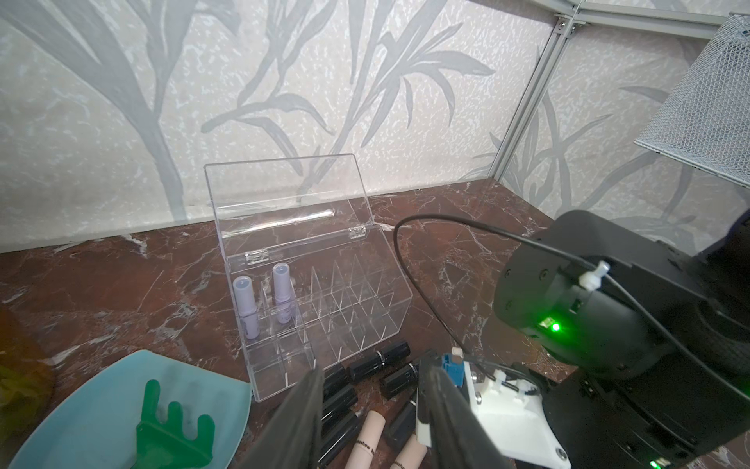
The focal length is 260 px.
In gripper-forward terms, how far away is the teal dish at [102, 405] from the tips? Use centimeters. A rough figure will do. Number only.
8
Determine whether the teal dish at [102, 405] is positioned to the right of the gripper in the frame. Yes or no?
no
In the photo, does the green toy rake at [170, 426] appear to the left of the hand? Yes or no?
yes
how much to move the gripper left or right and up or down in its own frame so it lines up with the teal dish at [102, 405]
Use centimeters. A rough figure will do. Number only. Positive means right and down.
(-24, 14)
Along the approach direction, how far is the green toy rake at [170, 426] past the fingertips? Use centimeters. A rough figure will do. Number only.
7
